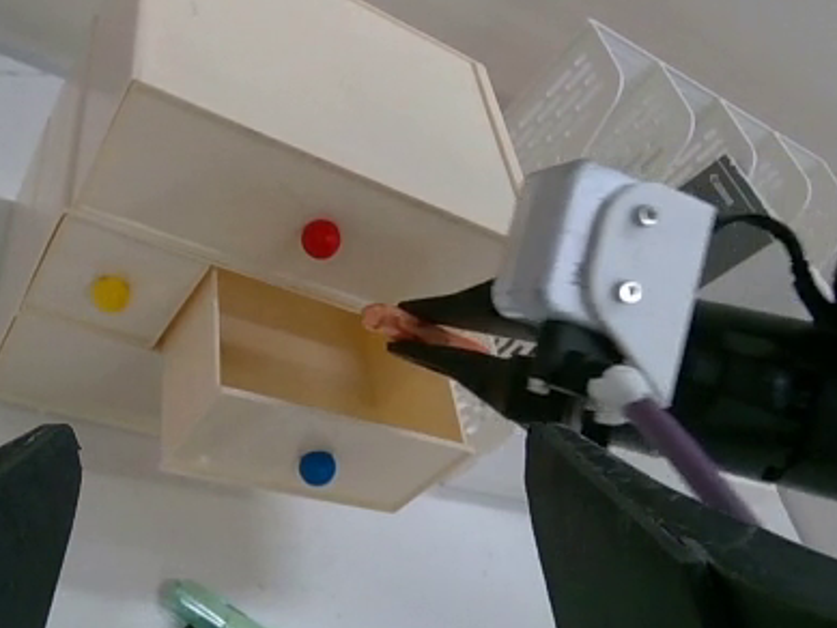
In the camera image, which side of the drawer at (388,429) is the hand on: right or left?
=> left
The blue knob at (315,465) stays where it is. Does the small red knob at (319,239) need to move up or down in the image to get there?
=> down
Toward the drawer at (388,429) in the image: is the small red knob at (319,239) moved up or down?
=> down
